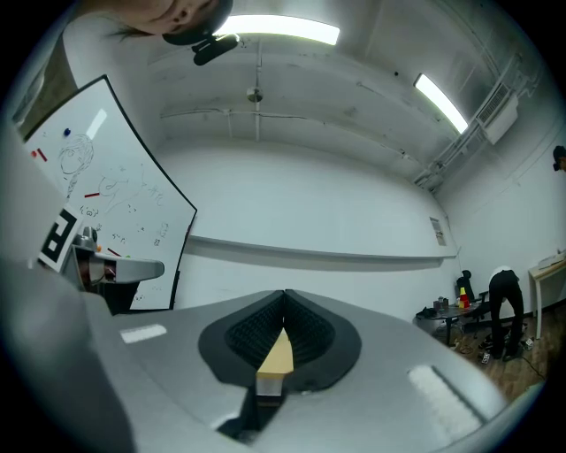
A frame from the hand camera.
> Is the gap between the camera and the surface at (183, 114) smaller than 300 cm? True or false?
True.
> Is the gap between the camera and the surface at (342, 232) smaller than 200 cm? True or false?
True.
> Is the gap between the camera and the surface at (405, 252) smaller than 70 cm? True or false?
False.
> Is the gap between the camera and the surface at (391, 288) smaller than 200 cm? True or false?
True.
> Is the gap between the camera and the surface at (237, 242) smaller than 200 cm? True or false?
True.
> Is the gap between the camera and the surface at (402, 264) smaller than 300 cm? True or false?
True.
